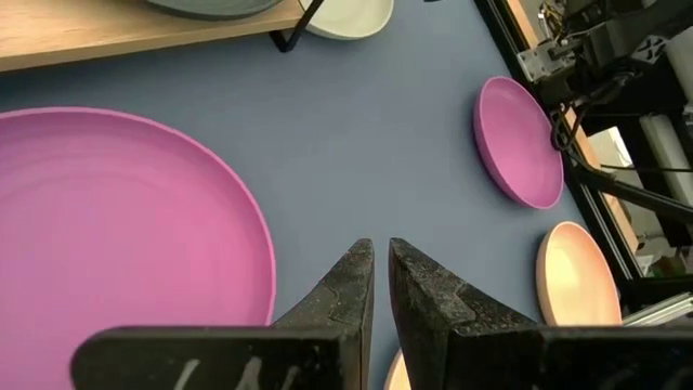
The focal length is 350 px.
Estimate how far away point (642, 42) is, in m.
0.445
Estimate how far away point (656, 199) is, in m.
0.517
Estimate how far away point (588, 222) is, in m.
0.584
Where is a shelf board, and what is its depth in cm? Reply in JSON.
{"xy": [56, 31], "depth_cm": 18.4}
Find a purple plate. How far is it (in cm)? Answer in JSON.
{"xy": [521, 157], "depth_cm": 50.4}
